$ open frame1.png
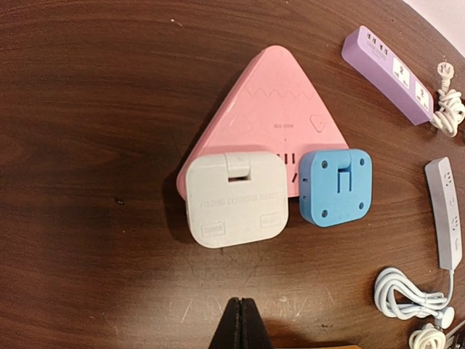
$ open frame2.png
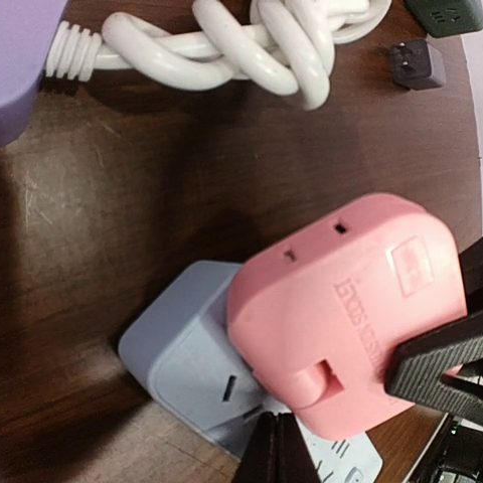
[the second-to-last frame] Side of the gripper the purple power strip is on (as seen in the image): right
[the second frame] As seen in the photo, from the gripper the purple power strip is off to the left.
